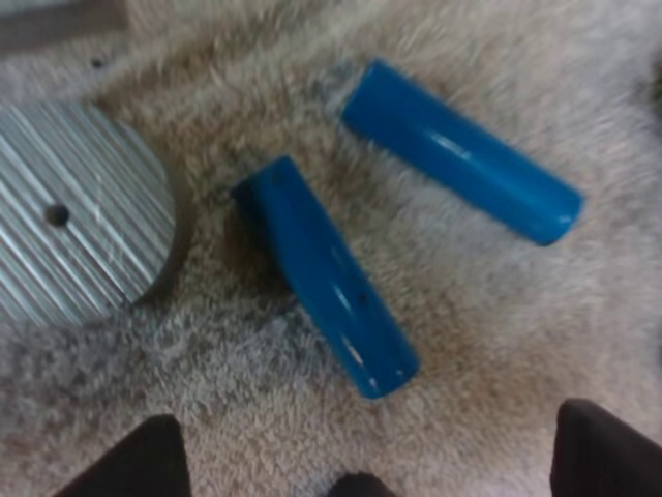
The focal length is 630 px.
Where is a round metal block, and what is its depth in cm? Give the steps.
Position in the image: (93, 238)
Endpoints: (93, 108), (93, 321)
Span in pixels = 321 - 108 = 213 px
True span ~ 4.5 cm
Distance from the camera = focal length * true span / span in pixels = 630 * 4.5 / 213 = 13.3 cm
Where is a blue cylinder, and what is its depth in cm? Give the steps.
Position in the image: (391, 111)
Endpoints: (357, 89), (568, 228)
Span in pixels = sqrt((568 - 357)**2 + (228 - 89)**2) = 253 px
True span ~ 6.4 cm
Distance from the camera = focal length * true span / span in pixels = 630 * 6.4 / 253 = 15.9 cm
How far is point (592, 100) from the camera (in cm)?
17.6
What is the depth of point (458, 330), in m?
0.17
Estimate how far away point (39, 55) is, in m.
0.16
